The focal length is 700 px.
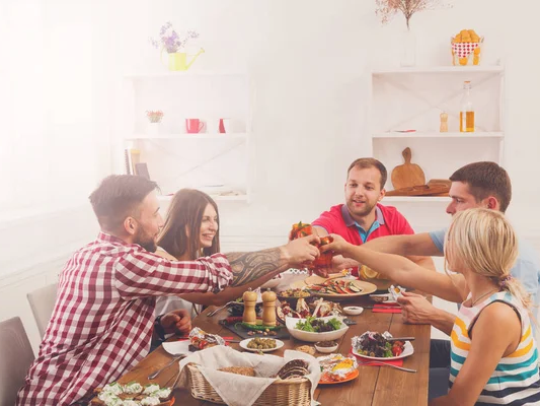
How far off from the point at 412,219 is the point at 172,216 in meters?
1.78

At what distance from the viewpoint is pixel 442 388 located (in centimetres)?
256

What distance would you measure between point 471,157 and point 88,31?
2.40m

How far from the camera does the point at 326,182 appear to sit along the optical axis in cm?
426

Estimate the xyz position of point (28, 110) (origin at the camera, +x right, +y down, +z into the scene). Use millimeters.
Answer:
(-1325, -510, 3878)

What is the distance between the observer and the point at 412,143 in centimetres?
413

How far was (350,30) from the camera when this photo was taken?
4149mm

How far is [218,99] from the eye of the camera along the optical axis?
433cm

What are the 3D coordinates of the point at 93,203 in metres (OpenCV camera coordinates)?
(-0.57, 0.00, 2.27)

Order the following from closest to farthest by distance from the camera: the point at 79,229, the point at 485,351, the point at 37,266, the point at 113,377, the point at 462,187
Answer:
the point at 485,351 < the point at 113,377 < the point at 462,187 < the point at 37,266 < the point at 79,229

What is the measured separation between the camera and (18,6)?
3.86 m

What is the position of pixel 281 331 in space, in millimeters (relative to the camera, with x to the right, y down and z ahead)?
(36, 416, 2275)

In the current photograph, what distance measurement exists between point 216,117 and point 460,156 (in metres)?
1.49

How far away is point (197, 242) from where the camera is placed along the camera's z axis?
9.47 ft

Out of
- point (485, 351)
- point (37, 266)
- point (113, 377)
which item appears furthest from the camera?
point (37, 266)

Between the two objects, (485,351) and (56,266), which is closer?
(485,351)

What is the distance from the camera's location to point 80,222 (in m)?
4.05

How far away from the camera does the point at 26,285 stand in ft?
10.9

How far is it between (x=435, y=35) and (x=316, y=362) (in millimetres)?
2880

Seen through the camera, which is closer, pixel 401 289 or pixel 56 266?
pixel 401 289

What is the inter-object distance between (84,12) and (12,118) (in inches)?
34.3

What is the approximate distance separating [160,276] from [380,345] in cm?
67

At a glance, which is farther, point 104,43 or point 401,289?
point 104,43
